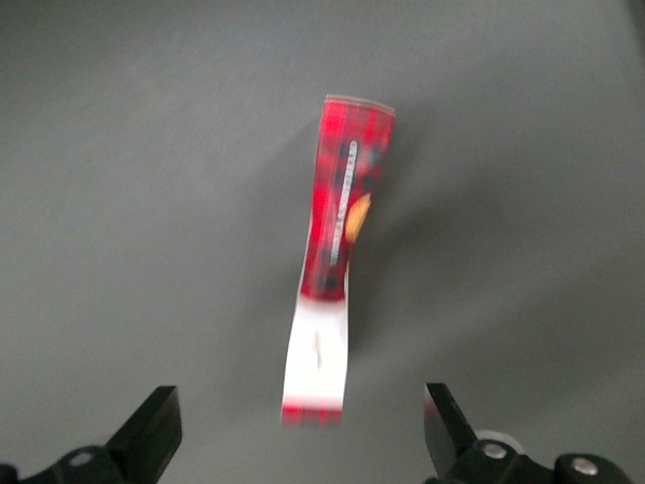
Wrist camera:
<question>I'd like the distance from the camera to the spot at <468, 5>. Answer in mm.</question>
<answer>306 mm.</answer>
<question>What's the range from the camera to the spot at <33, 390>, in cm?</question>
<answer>37.0 cm.</answer>
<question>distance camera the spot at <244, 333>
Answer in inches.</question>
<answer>14.3 in.</answer>
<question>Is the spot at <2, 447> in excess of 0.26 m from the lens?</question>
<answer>Yes.</answer>
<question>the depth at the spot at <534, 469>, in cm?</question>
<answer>10.0 cm.</answer>
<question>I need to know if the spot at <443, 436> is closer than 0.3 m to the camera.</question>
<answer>Yes.</answer>
